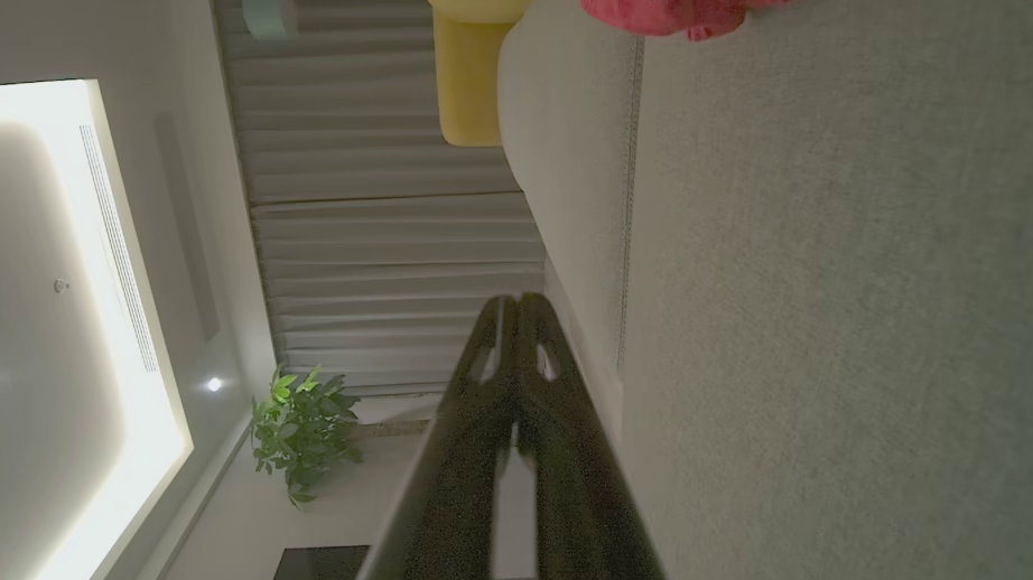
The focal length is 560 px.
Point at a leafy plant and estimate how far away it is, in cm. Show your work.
Location: (304, 420)
Endpoints: (257, 466), (347, 394)
Size in pixels = √((347 − 257)² + (466 − 394)²) = 115 px
Physical size ≈ 64.8 cm
Depth = focal length × physical size ÷ size in pixels = 560 × 64.8 ÷ 115 = 315.5 cm
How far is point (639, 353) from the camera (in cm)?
39.3
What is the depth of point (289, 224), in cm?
356.4
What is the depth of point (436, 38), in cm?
259.8
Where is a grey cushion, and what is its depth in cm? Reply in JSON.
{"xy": [927, 372], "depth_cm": 14.1}
